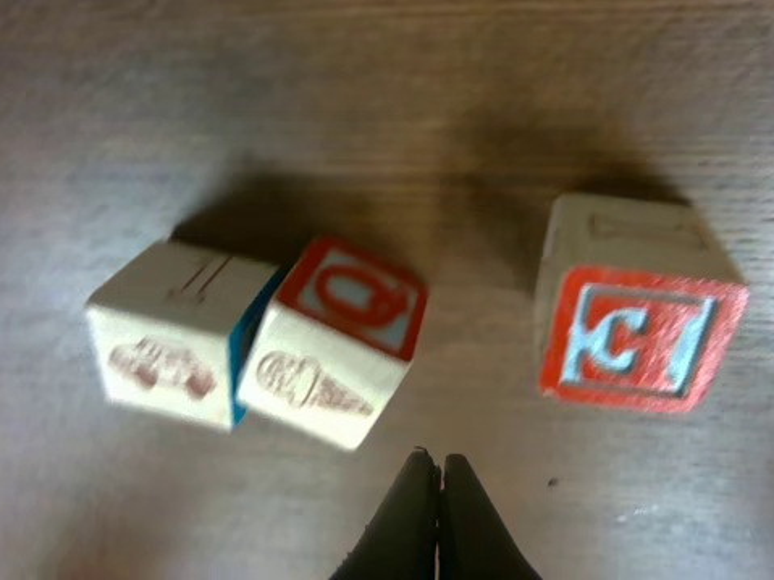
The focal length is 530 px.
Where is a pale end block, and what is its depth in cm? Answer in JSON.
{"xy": [175, 311], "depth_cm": 10.8}
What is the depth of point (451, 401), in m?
0.147
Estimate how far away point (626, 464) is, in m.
0.151
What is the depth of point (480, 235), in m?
0.118
